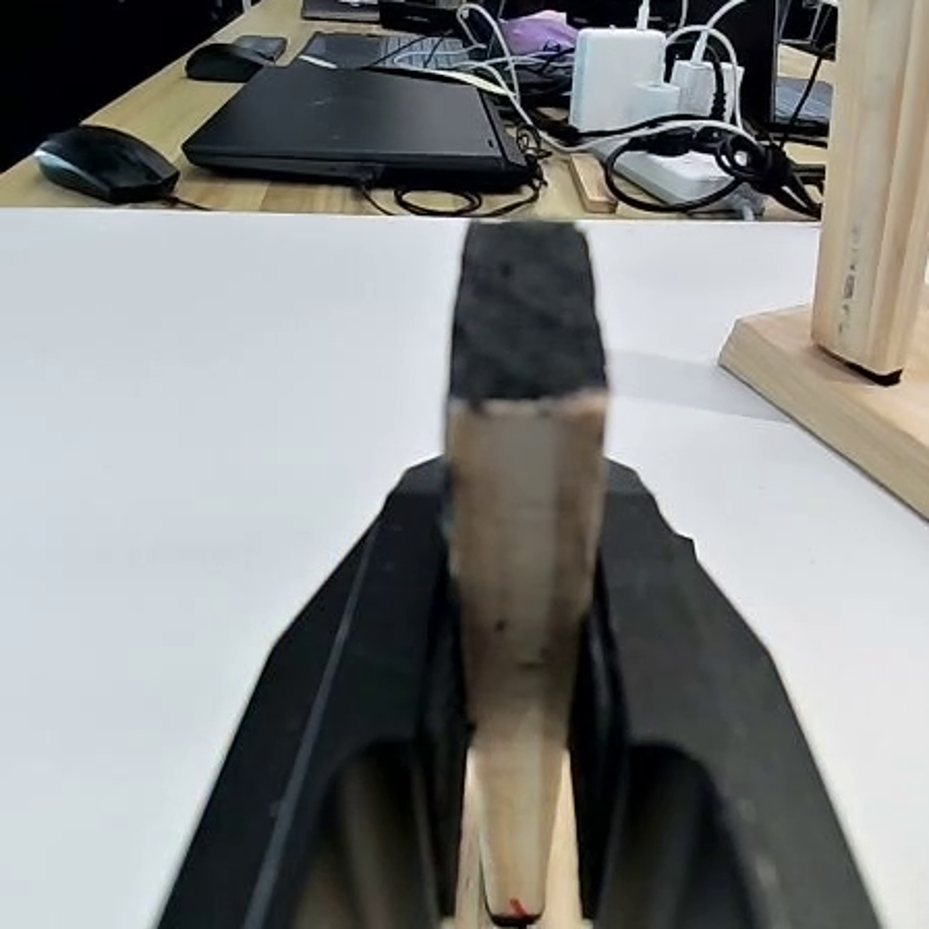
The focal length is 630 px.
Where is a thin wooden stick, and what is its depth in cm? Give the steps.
Location: (521, 538)
Edge pixels: (451, 569), (594, 576)
Size in pixels = √((594 - 451)² + (576 - 569)²) = 143 px
Real size ≈ 1.4 cm
Depth = focal length · real size / size in pixels = 630 · 1.4 / 143 = 6.2 cm
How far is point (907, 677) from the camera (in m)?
0.18
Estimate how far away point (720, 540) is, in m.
0.22
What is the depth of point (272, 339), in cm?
29.6
